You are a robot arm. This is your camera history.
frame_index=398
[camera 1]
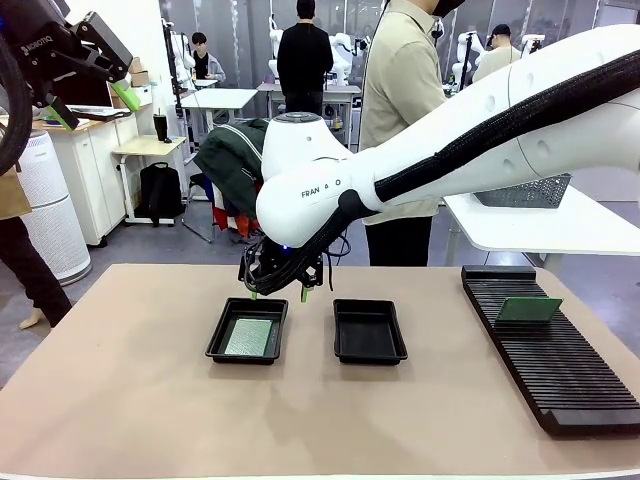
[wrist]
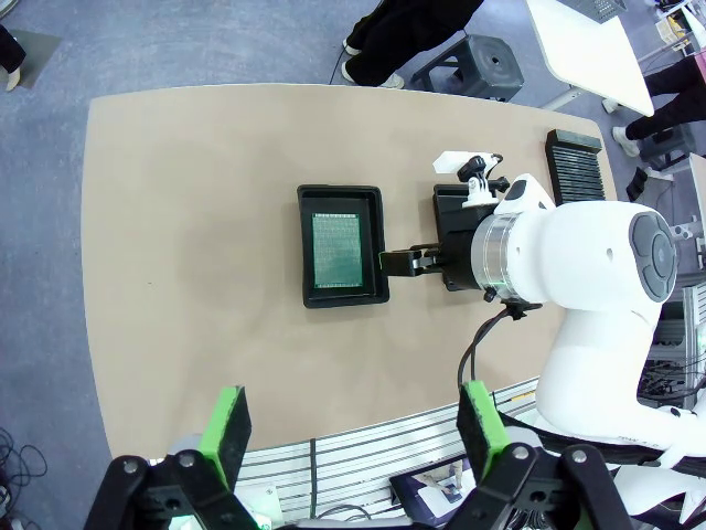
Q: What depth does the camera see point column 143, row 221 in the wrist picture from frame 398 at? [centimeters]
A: 54.9
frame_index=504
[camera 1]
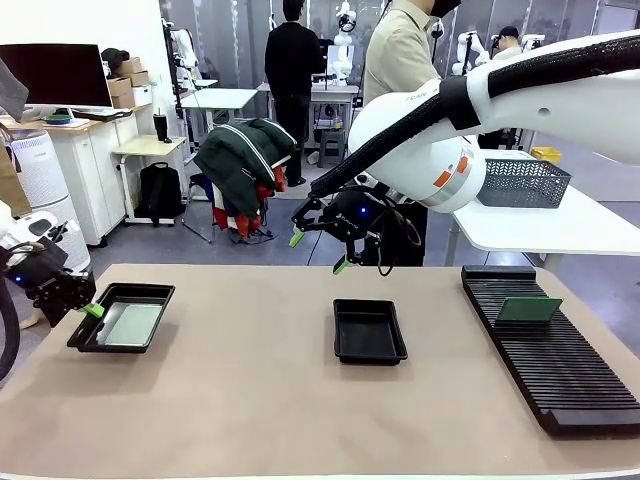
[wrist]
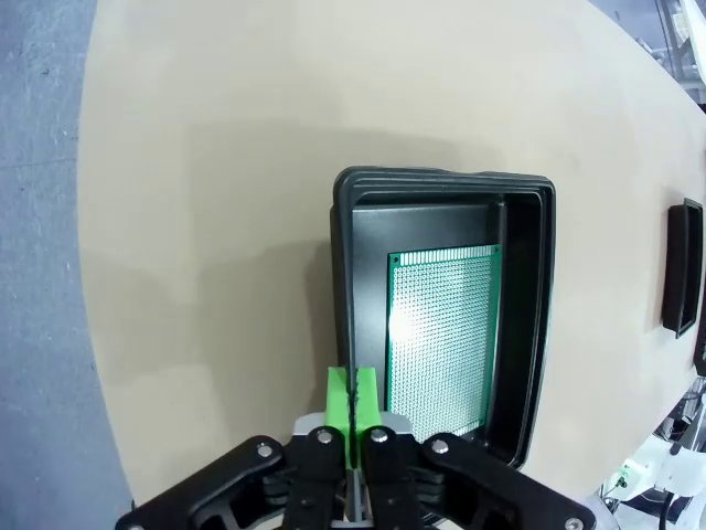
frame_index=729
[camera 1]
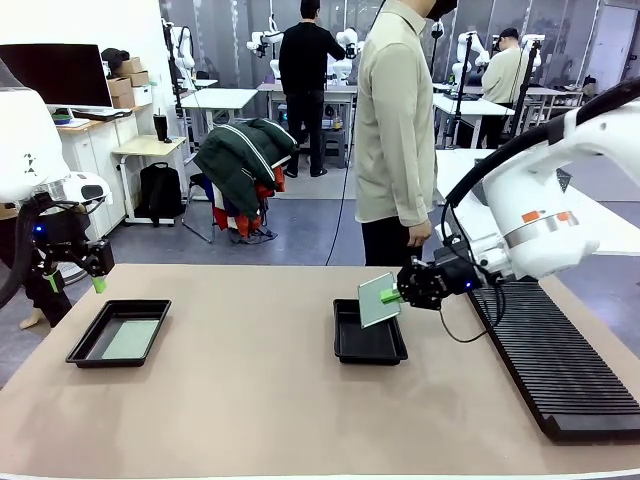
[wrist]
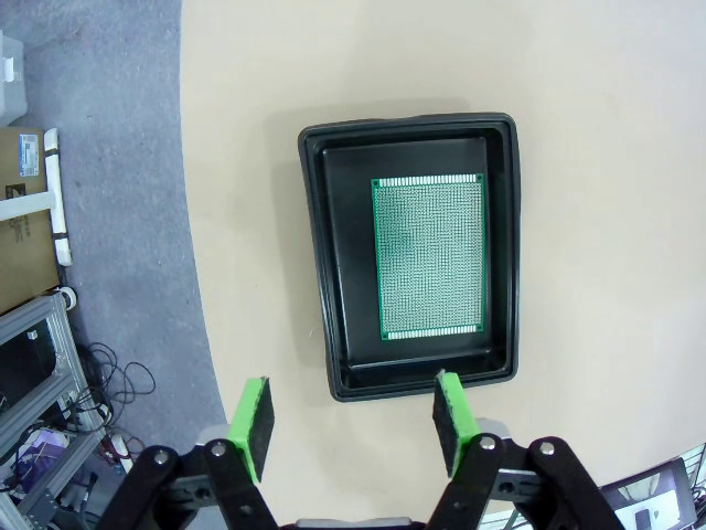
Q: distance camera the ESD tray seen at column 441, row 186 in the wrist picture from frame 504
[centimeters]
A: 14.3
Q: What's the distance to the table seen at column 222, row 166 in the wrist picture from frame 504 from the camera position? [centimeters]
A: 16.0
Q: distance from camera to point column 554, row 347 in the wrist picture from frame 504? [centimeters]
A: 29.1
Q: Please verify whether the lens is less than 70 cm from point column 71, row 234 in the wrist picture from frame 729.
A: no
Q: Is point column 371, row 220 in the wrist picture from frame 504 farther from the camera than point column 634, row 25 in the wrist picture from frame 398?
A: no
